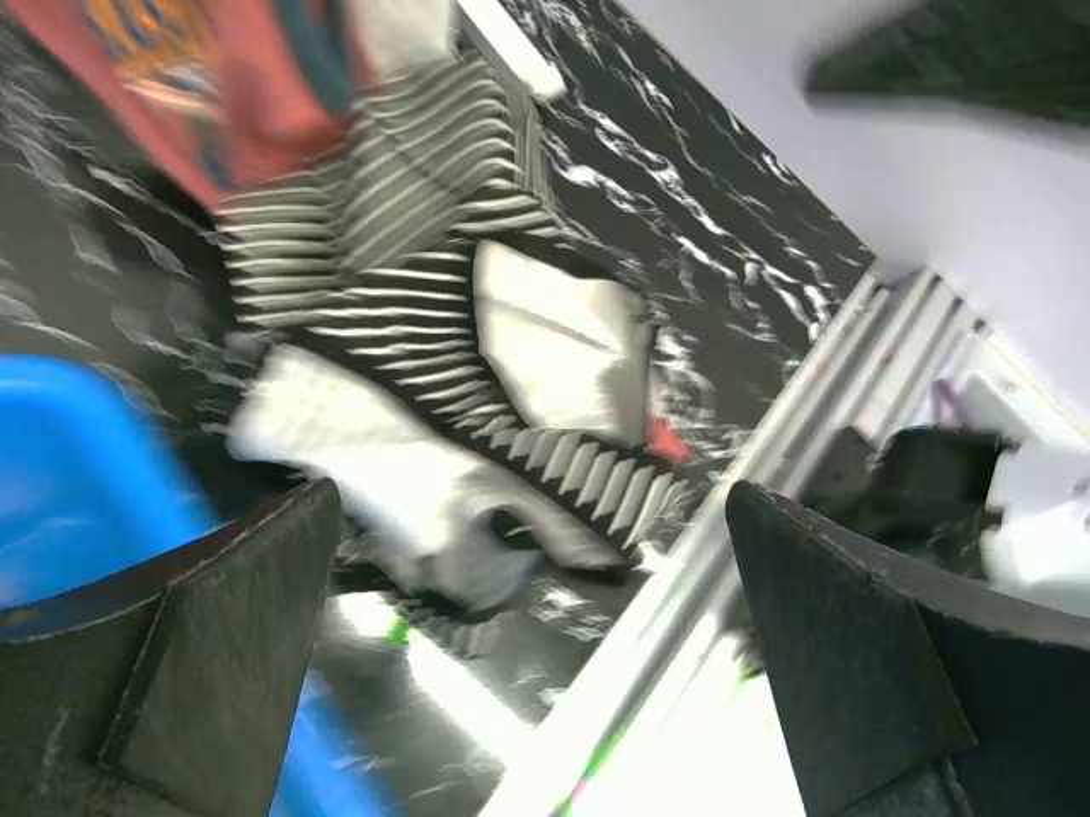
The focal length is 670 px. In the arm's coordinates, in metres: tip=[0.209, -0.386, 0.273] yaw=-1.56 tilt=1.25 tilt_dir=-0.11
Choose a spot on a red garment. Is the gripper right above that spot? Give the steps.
Red garment: at (217, 109)
Going straight down, the gripper lands at: (387, 598)
Gap right in the image ≈ -0.117 m
Gap up in the image ≈ 0.215 m
Image right, in the arm's axes = (cos(yaw), sin(yaw)) = (cos(-1.56), sin(-1.56)) = (0.011, -1.000)
Image up, in the arm's axes = (-sin(yaw), cos(yaw)) = (1.000, 0.011)
Move = gap right × image right + gap up × image up = -0.117 × (0.011, -1.000) + 0.215 × (1.000, 0.011) = (0.214, 0.119) m
Target = tip + move = (0.209, -0.386) + (0.214, 0.119) = (0.423, -0.267) m
Distance to move = √(0.214² + 0.119²) = 0.245 m
Lined up (within 0.02 m)? 0.245 ≥ 0.02, so no
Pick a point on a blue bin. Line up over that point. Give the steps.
Blue bin: at (142, 511)
Going straight down, the gripper lands at: (387, 598)
Gap right in the image ≈ -0.107 m
Gap up in the image ≈ 0.016 m
Image right, in the arm's axes = (cos(yaw), sin(yaw)) = (cos(-1.56), sin(-1.56)) = (0.011, -1.000)
Image up, in the arm's axes = (-sin(yaw), cos(yaw)) = (1.000, 0.011)
Move = gap right × image right + gap up × image up = -0.107 × (0.011, -1.000) + 0.016 × (1.000, 0.011) = (0.015, 0.107) m
Target = tip + move = (0.209, -0.386) + (0.015, 0.107) = (0.224, -0.279) m
Distance to move = √(0.015² + 0.107²) = 0.108 m
Already lined up (within 0.02 m)? 0.108 ≥ 0.02, so no
